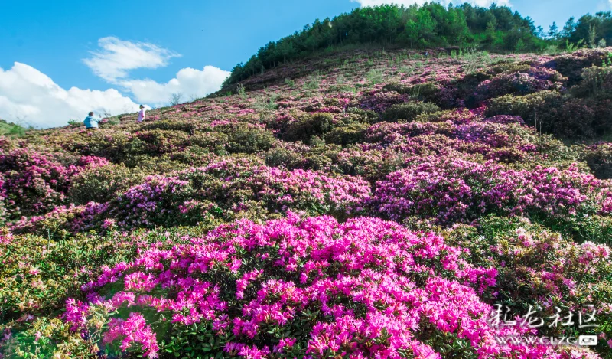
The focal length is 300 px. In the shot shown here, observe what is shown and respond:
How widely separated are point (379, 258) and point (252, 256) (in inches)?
59.2

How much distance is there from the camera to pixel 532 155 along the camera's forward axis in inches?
318

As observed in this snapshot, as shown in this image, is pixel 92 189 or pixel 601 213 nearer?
pixel 601 213

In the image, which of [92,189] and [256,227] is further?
[92,189]

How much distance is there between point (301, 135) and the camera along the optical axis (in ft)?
43.2

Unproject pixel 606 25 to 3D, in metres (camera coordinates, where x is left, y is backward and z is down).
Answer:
(-44.56, -44.78, -22.82)

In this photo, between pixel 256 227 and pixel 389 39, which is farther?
pixel 389 39

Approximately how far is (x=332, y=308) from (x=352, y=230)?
1.92 metres

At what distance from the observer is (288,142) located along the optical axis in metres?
11.8

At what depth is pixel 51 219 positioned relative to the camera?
6.60m

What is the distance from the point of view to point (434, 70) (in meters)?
24.6

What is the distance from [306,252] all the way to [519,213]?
4305 mm

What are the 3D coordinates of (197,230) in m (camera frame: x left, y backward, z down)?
(1.83, -5.11, 0.85)

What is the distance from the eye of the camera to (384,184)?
7371 millimetres

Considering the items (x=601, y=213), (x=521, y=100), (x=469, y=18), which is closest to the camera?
(x=601, y=213)

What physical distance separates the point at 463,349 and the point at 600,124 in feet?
39.0

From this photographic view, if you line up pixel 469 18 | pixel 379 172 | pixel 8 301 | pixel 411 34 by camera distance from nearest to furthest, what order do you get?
pixel 8 301, pixel 379 172, pixel 411 34, pixel 469 18

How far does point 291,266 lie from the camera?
3301 mm

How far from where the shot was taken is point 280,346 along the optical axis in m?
2.36

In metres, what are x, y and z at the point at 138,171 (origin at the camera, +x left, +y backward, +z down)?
(5.28, -9.49, -0.24)

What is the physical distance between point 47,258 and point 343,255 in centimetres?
425

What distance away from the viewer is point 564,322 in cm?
299

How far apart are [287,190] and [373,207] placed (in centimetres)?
199
